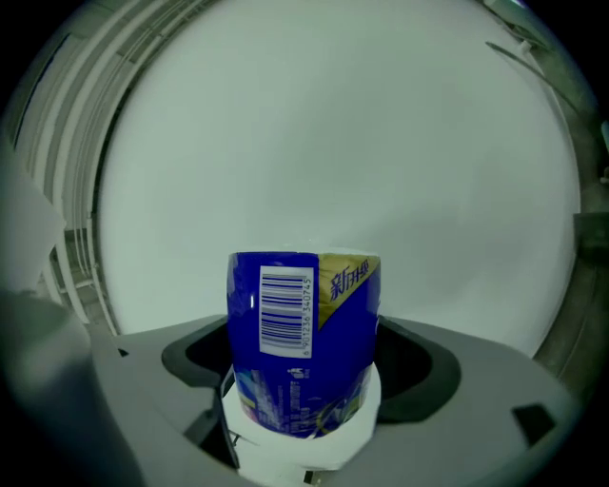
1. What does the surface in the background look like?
It is a broad, plain, pale surface with a slight greenish tint.
2. In this picture, how far from the camera is the spot located at (304, 342)?
59 mm.
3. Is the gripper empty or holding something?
It is holding a blue packaged item between its fingers.
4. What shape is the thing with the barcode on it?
It looks roughly cylindrical, like a short, wide tube.
